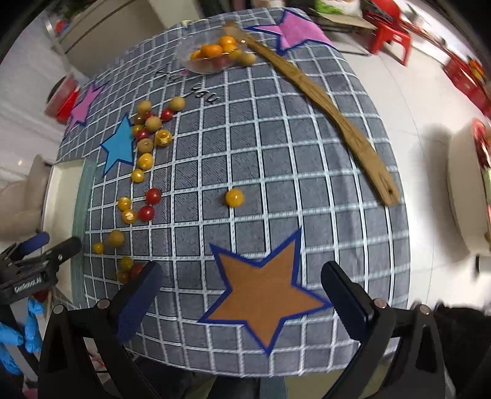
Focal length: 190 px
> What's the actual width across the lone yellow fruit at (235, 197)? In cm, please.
~2.3 cm
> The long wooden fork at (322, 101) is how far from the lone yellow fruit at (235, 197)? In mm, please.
~182 mm
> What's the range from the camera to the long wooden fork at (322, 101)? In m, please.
~0.215 m
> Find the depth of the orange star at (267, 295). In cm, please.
~20.2 cm
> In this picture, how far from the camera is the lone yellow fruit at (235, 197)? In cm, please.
~21.2 cm
